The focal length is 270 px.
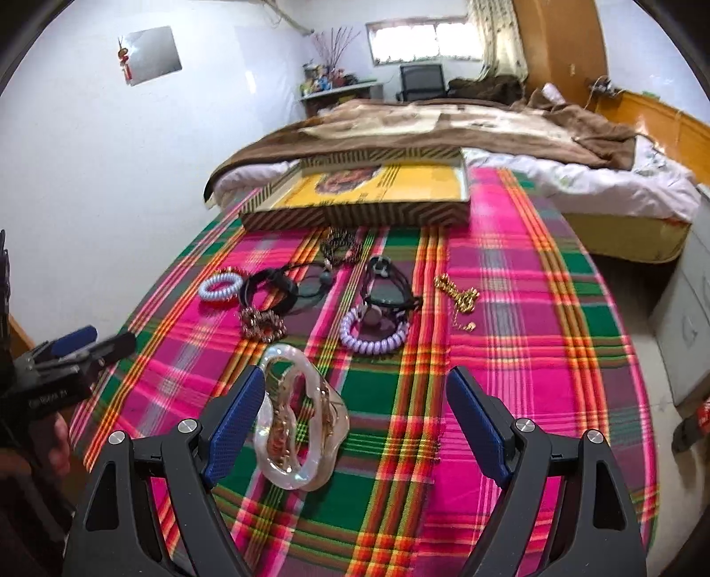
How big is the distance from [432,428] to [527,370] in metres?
0.079

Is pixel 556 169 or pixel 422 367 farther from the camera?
pixel 556 169

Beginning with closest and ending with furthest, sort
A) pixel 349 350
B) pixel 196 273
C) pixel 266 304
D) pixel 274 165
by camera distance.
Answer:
1. pixel 349 350
2. pixel 266 304
3. pixel 196 273
4. pixel 274 165

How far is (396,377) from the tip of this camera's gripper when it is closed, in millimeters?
61

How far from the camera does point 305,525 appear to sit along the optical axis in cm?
11.6

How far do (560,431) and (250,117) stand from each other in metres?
2.308

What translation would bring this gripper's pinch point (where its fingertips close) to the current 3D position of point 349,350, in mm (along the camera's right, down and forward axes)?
(-3, 4, 76)

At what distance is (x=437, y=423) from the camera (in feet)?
0.489

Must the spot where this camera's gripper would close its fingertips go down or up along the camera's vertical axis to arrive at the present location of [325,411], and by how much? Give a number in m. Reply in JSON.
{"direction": "down", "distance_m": 0.024}

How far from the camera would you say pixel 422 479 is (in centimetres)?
12.7

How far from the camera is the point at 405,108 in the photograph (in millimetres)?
1323

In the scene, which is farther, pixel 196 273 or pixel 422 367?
pixel 196 273

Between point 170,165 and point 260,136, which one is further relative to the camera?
point 260,136

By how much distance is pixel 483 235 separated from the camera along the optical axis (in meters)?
0.274

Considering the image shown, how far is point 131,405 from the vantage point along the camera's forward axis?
0.637 feet

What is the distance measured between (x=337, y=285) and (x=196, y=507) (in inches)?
9.06

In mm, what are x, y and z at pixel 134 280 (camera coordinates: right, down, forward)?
(-1131, -89, 1077)

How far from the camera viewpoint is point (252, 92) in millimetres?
1592

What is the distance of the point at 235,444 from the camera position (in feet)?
0.251

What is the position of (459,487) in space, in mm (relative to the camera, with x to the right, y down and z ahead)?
(60, 106, 118)

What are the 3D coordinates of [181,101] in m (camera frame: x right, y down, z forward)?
(-1.029, -1.180, 1.071)

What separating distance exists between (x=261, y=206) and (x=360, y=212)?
20.2cm

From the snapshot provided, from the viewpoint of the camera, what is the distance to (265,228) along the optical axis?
0.382m

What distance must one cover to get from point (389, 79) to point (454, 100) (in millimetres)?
1079

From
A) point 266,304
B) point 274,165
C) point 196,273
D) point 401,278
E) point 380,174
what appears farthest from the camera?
point 274,165

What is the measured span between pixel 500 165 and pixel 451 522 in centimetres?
72.1

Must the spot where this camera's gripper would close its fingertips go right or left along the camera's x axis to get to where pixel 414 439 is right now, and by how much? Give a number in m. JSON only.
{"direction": "right", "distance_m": 0.036}
